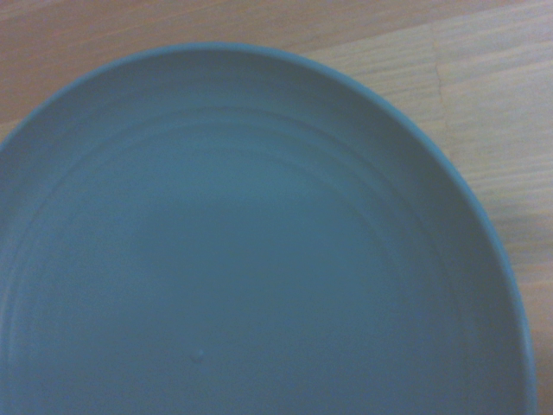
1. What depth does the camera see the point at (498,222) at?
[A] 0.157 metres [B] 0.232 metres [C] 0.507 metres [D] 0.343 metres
[A]
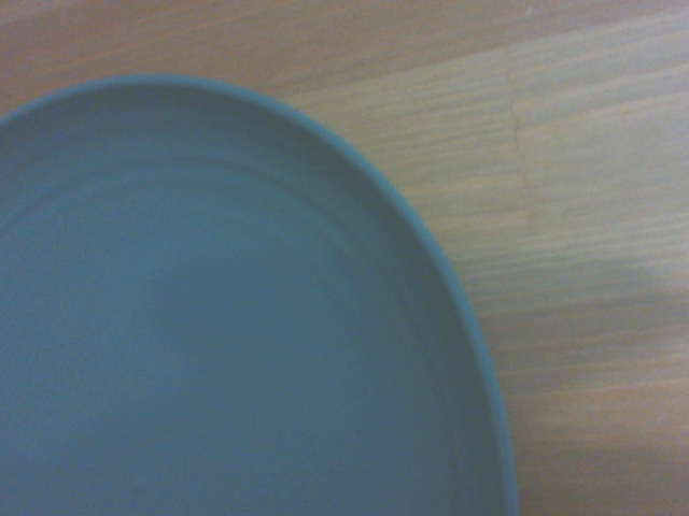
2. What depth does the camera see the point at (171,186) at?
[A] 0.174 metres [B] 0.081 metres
[A]
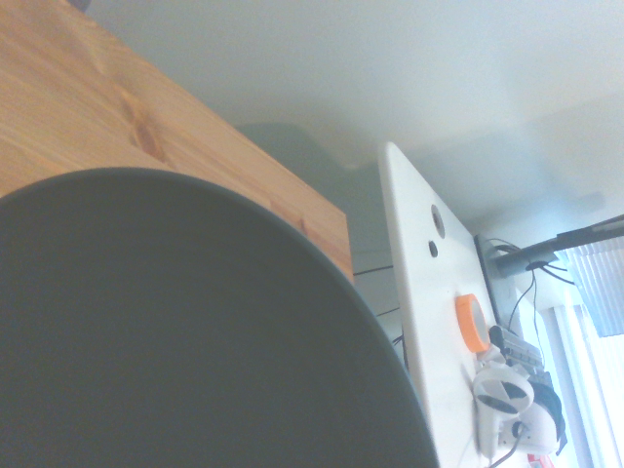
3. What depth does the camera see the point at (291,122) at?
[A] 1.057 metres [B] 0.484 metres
[A]
